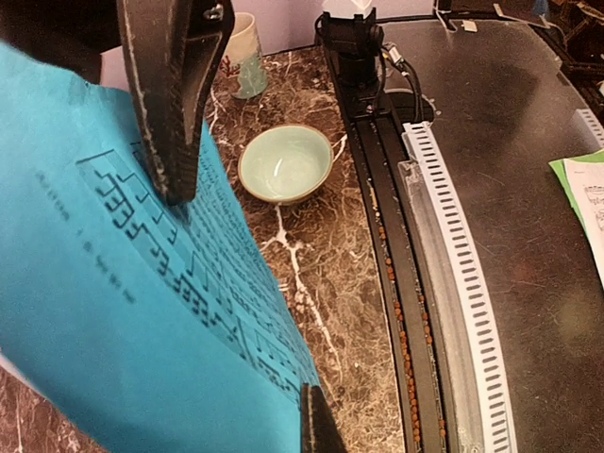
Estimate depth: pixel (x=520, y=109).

about 43.6 centimeters

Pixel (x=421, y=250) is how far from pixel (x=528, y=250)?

about 15.0 centimeters

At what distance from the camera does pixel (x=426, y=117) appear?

about 45.9 centimeters

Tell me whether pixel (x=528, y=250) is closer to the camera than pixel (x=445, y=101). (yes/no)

yes

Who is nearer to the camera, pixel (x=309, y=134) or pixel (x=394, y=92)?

pixel (x=309, y=134)

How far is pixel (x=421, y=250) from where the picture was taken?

about 37.3 centimeters

